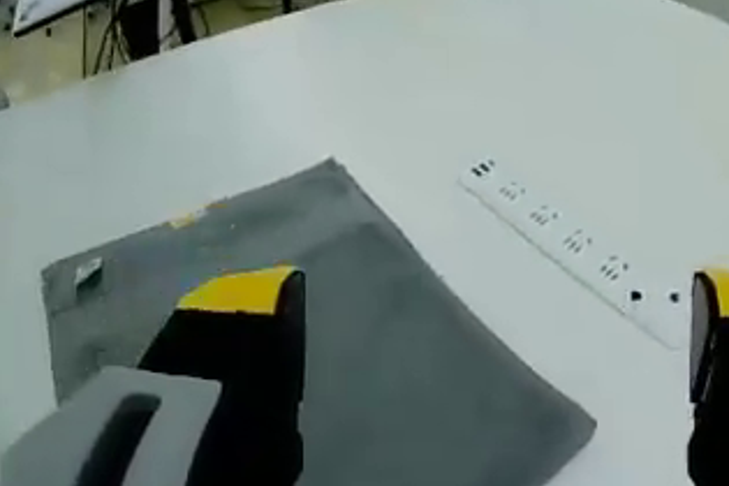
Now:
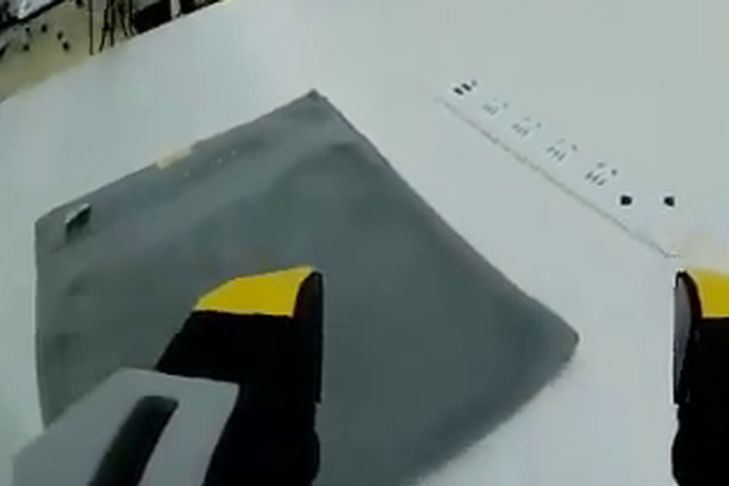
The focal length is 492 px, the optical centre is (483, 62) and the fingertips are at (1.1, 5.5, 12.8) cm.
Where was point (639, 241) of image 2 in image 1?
[649, 336]
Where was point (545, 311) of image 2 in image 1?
[563, 398]
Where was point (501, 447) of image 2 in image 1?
out of view
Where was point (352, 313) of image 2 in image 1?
[383, 396]
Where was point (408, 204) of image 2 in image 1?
[432, 289]
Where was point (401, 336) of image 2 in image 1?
[431, 419]
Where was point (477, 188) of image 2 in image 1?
[499, 278]
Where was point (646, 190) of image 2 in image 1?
[654, 286]
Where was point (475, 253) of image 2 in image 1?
[499, 343]
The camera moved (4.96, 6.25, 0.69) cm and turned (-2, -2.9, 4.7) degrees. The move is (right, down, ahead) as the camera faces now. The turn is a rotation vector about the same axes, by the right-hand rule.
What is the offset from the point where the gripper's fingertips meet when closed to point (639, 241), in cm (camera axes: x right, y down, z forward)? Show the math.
Match in image 1: (649, 336)
Lens distortion: too large to triangulate
Depth ≈ 31.0 cm
Right of the camera ≈ 10.7 cm
Down from the camera ≈ 12.3 cm
Offset = (right, down, depth) - fingertips = (10.7, 12.3, 31.0) - (1.1, 5.5, 12.8) = (9.6, 6.8, 18.2) cm
Between the fingers? no
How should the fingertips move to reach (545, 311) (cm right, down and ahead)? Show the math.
Match in image 1: (563, 398)
Lens distortion: too large to triangulate
Depth ≈ 27.2 cm
Right of the camera ≈ 3.8 cm
Down from the camera ≈ 15.2 cm
Offset = (right, down, depth) - fingertips = (3.8, 15.2, 27.2) - (1.1, 5.5, 12.8) = (2.7, 9.7, 14.4) cm
Between the fingers? no
